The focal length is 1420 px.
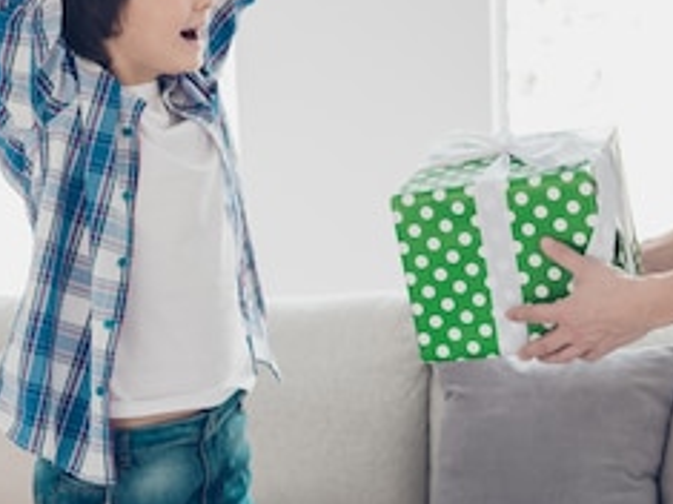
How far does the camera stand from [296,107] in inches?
152

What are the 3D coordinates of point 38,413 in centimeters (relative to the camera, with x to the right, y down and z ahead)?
(-33, 18, 161)

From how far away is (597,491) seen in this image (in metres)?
2.14

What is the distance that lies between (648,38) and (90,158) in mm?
2588

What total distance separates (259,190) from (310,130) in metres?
0.22

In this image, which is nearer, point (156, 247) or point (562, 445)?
point (156, 247)

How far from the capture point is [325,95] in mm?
3835

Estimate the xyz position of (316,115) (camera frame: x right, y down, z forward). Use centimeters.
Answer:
(-5, -37, 385)

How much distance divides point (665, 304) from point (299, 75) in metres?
2.48

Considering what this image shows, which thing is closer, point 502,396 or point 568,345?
point 568,345

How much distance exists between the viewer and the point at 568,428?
7.16 feet

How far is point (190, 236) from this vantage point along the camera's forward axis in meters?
1.68

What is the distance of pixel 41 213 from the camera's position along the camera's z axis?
1627mm

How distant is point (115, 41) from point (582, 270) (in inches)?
23.8

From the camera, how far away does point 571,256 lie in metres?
1.52

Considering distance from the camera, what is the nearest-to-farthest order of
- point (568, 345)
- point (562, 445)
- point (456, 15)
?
1. point (568, 345)
2. point (562, 445)
3. point (456, 15)

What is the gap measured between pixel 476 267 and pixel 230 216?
35 cm

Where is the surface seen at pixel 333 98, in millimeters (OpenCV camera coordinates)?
(-7, -414, 3834)

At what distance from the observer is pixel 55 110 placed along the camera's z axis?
1.61 meters

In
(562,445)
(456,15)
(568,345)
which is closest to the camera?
(568,345)

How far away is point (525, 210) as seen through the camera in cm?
153

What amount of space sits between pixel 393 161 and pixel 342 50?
1.09 feet

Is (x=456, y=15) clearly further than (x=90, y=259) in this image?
Yes
